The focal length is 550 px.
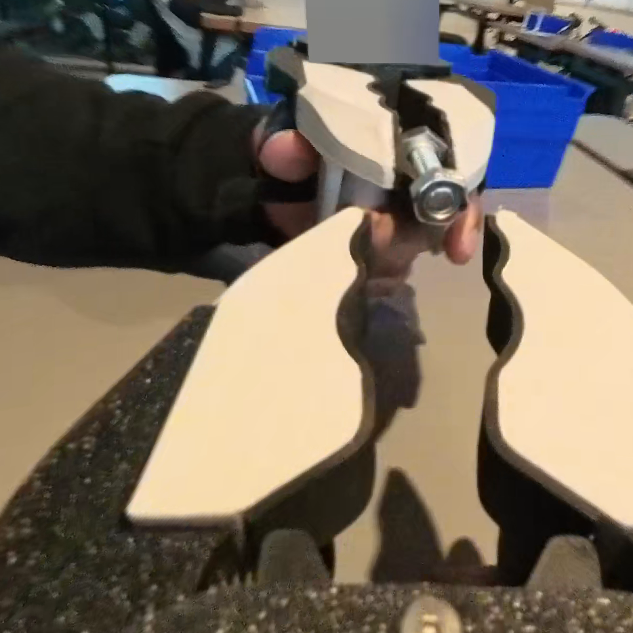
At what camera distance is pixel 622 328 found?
0.268ft

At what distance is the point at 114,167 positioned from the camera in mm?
329

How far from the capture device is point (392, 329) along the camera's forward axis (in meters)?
0.304

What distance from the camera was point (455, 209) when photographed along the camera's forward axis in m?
0.133

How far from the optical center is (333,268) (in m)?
0.103

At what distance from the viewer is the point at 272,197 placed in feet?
0.725

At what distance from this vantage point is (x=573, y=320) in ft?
0.274

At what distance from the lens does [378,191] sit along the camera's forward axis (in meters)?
0.226

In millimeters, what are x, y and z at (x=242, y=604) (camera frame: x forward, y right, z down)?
(56, -6, 26)

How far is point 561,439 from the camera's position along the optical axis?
68 mm
